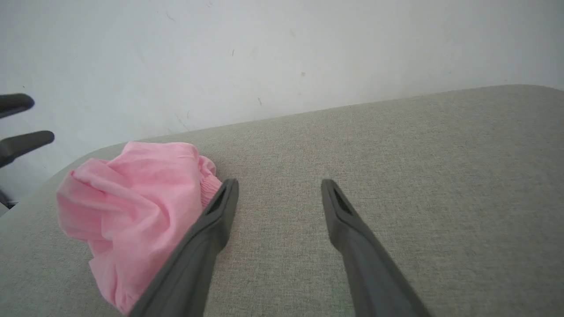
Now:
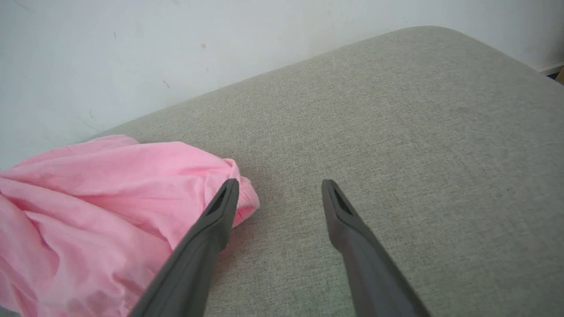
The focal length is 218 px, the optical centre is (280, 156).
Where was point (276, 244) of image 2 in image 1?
[404, 256]
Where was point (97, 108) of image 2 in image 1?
[194, 110]
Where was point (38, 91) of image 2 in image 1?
[154, 86]
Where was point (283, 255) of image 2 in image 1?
[414, 268]
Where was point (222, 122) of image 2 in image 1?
[325, 137]
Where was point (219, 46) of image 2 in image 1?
[316, 76]
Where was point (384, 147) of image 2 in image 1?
[517, 185]
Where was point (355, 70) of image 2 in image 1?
[465, 113]
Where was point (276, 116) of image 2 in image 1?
[385, 140]
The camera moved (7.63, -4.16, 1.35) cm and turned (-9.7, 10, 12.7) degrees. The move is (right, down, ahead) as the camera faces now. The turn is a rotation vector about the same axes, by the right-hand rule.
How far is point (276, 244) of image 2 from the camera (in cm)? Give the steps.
In image 1: (404, 256)
Lens distortion: small
Without the rotation = (404, 256) rotated by (9.7, -10, -12.7) degrees = (366, 187)
Parallax in x = 366 − 276 = 90 px
Pixels from centre = 366 − 280 = 86 px
Depth = (focal length × move right − pixels from centre × move ahead) ÷ parallax = (218 × 7.63 − 86 × 1.35) ÷ 90 = (1663.34 − 116.1) ÷ 90 = 1547.24 ÷ 90 = 17.2 cm
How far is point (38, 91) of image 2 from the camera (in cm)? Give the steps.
In image 1: (154, 86)
Lens distortion: too large to triangulate
Depth by eye ≈ 47.9 cm
